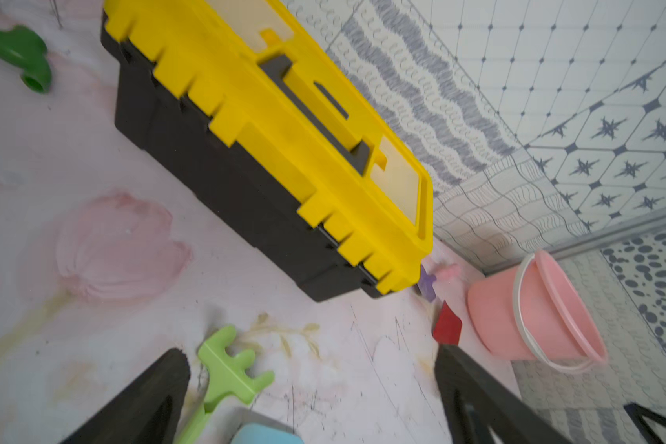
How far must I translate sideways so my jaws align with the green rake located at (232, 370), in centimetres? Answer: 7.8 to the left
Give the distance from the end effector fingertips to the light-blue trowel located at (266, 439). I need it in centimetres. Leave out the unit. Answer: 21.6
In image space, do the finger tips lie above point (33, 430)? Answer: yes
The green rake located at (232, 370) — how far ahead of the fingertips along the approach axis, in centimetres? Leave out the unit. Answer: 10.2
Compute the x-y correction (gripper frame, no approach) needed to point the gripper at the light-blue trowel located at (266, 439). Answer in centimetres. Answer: 4.2 to the left; 20.0 down
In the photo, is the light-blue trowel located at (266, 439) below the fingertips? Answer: yes
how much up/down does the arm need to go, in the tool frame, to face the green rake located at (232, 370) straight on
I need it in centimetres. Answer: 15.7 down
